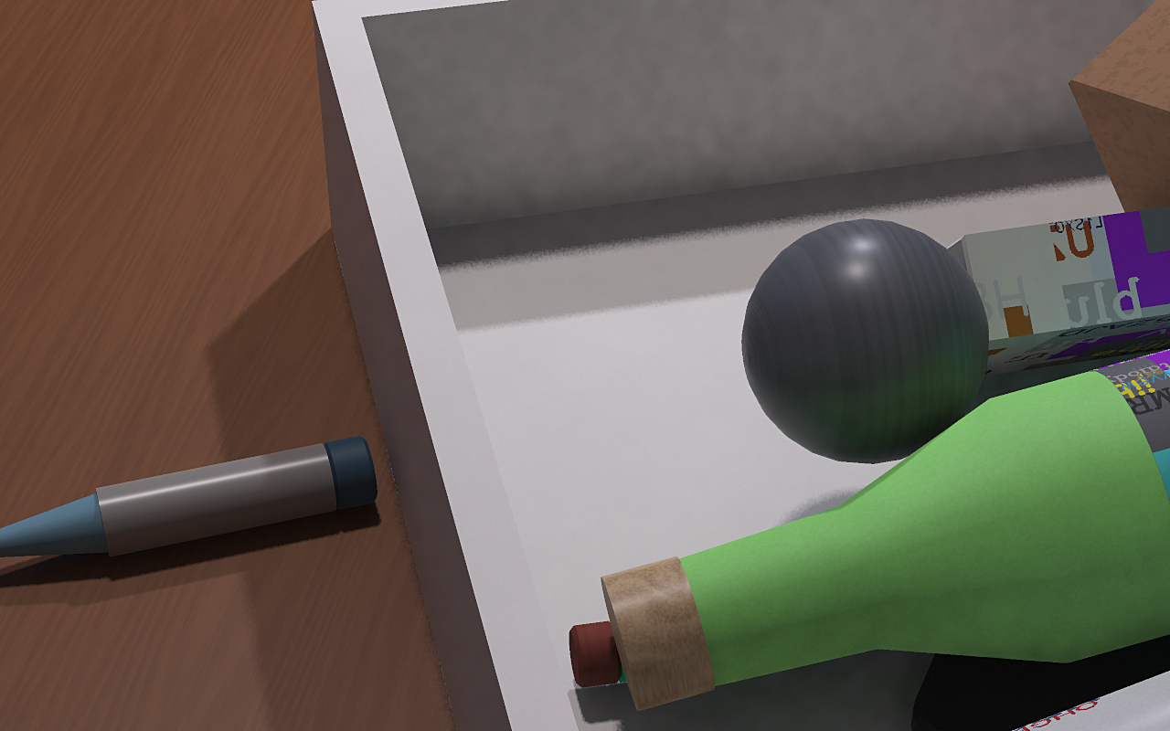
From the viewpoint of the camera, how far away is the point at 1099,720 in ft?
1.424

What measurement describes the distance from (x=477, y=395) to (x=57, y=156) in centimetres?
17.8

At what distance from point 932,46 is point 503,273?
14.2cm

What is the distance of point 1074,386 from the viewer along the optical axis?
49.5cm

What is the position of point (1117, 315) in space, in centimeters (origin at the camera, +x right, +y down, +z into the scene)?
(12.6, -1.2, 54.4)

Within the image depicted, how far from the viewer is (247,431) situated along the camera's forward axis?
1.967 ft

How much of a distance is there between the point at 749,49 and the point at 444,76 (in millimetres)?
88

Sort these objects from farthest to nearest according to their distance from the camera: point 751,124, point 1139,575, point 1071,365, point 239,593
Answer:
point 751,124, point 1071,365, point 239,593, point 1139,575

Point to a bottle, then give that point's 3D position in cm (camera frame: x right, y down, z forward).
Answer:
(938, 551), at (7.4, 3.9, 48.1)

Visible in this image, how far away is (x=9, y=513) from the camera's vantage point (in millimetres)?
575

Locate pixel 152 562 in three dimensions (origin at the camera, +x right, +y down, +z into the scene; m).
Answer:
(-0.106, 0.048, 0.561)

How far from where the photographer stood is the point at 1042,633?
0.484 meters

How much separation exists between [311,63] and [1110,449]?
0.349m

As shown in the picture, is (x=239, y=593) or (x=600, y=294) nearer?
(x=239, y=593)

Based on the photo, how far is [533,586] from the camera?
44.7cm

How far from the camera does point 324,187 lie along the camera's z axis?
0.688 meters

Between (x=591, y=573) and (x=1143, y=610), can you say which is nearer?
(x=1143, y=610)

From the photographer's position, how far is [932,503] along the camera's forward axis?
1.590 ft
